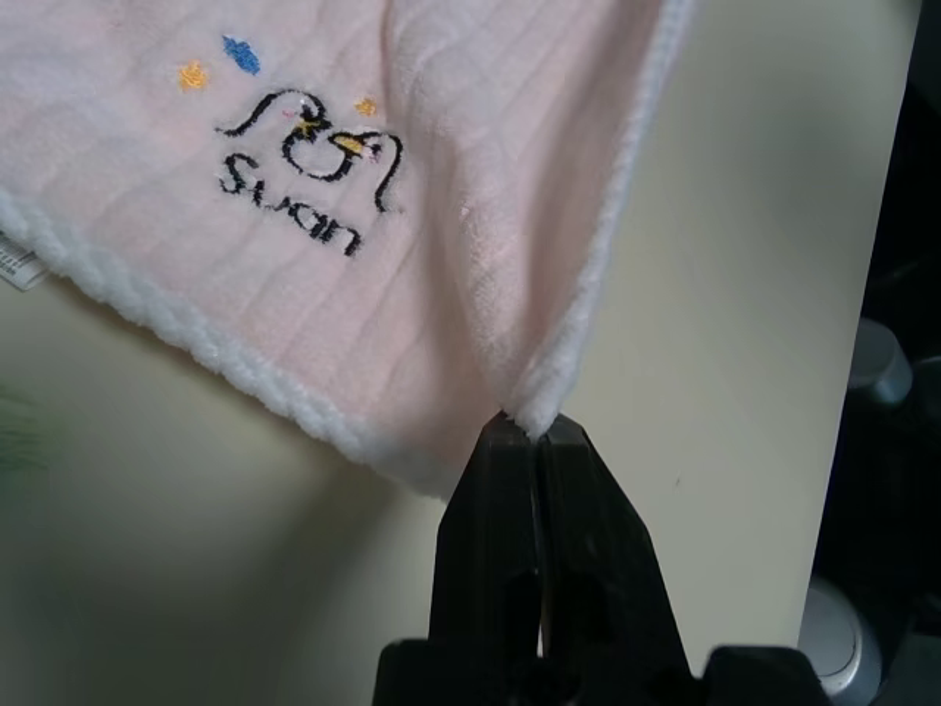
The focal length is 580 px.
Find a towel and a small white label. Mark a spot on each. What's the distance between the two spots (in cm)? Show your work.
Towel: pixel (350, 199), depth ≈ 14.2 cm
Small white label: pixel (24, 271), depth ≈ 12.8 cm
Difference in the image plane ≈ 7.3 cm
Depth difference = 14.2 - 12.8 = 1.4 cm
Distance = √(difference in the image plane² + depth difference²) = √(7.3² + 1.4²) = 7.4 cm
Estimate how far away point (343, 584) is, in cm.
14.1
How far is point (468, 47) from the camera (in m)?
0.167
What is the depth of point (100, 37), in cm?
14.4
